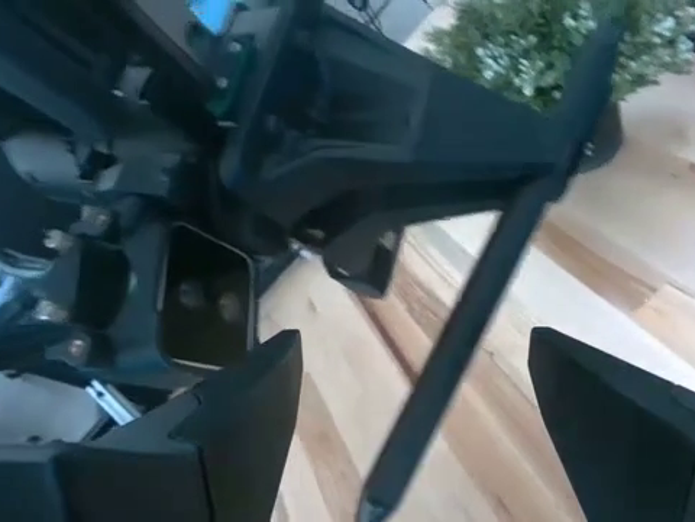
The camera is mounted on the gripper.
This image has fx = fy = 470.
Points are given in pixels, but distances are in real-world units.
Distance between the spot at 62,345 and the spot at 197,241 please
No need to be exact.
4 cm
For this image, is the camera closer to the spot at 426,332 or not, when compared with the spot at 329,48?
No
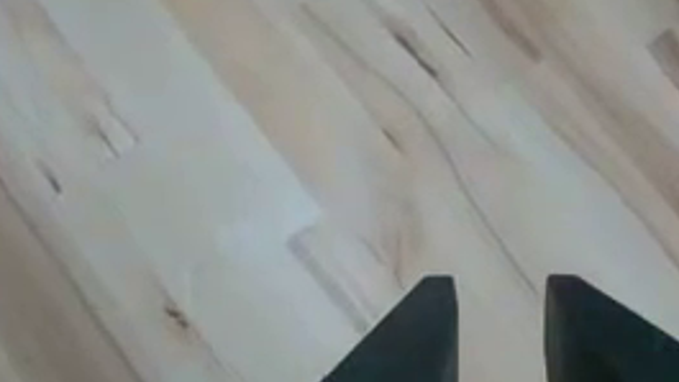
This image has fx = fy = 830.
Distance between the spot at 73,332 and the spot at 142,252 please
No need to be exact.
4 cm
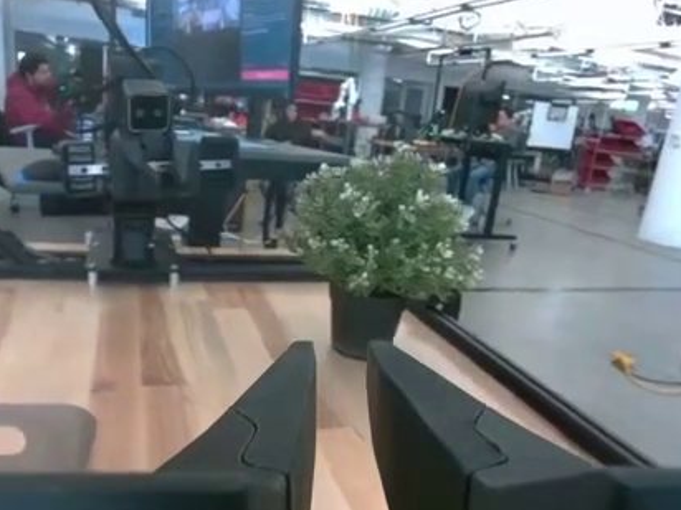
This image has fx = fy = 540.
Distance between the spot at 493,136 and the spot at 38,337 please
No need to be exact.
467 cm
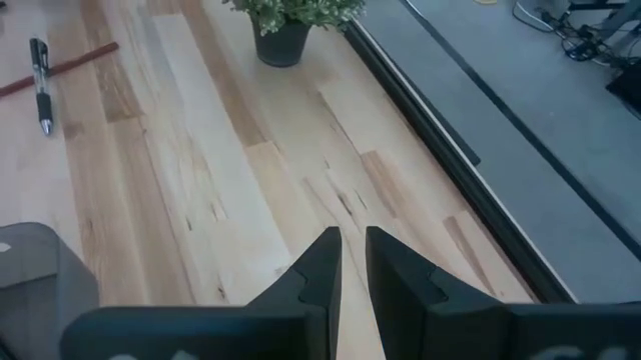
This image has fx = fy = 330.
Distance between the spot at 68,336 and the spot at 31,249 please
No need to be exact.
28 cm
